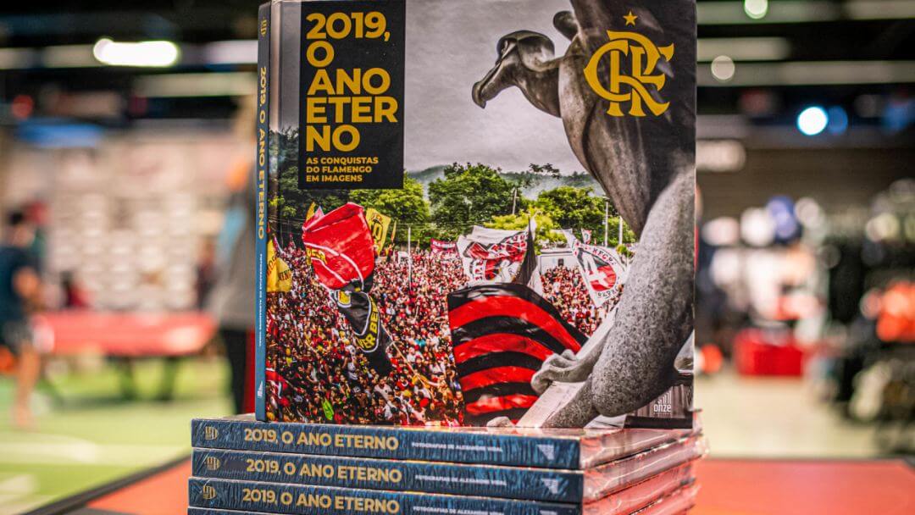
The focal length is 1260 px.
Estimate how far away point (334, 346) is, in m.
0.895
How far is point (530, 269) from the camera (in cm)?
87.4
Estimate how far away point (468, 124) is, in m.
0.882
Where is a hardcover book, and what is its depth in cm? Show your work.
Pixel: (448, 475)
Endpoints: (196, 471), (686, 475)
Apparent size = √((686 − 196)² + (475 − 471)²) = 490 px
True size ≈ 33.0 cm
Depth = focal length × true size ÷ apparent size = 1260 × 33.0 ÷ 490 = 84.9 cm
